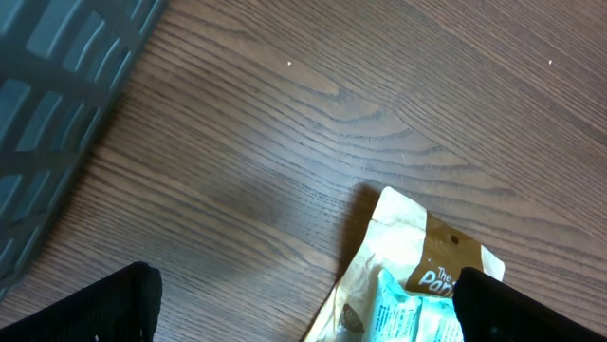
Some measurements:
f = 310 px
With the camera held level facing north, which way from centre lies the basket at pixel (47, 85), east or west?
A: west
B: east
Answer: A: west
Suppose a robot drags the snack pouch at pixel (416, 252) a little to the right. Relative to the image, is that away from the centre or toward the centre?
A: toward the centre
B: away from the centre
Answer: B: away from the centre
